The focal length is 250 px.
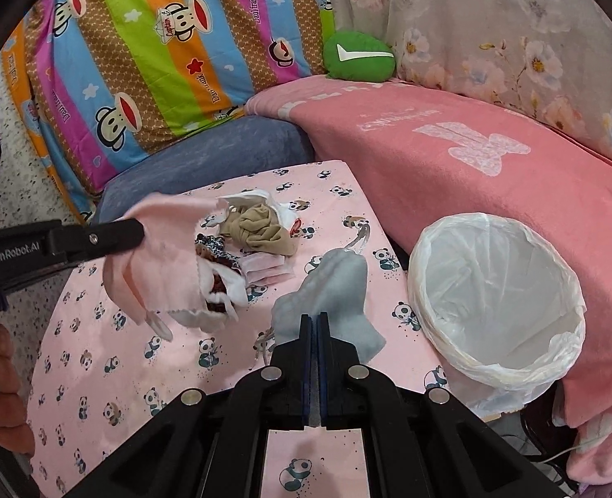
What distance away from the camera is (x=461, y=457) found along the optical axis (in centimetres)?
3.7

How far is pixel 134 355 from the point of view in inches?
9.61

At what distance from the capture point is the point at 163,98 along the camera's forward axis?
72.5 cm

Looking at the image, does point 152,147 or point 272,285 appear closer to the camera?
point 272,285

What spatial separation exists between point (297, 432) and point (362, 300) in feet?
0.426

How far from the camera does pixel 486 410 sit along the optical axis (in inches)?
7.10

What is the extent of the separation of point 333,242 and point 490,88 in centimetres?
94.1

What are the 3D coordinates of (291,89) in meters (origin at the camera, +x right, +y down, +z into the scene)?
(-0.066, -0.666, 0.919)

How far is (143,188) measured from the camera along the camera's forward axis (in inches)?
23.79

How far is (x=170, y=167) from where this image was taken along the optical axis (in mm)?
691

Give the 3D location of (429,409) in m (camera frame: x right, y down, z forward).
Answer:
(0.036, 0.046, 0.057)

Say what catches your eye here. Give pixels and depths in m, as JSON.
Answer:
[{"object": "grey face mask", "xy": [335, 290], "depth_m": 0.138}, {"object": "white-lined bin", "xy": [495, 302], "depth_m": 0.351}]

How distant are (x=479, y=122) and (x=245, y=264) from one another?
0.675m

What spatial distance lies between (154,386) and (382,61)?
1.350 m

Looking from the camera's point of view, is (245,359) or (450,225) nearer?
(245,359)

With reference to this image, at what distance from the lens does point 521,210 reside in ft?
0.880

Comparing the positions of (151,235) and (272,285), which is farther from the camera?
(272,285)

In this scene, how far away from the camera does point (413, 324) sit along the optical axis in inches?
8.89
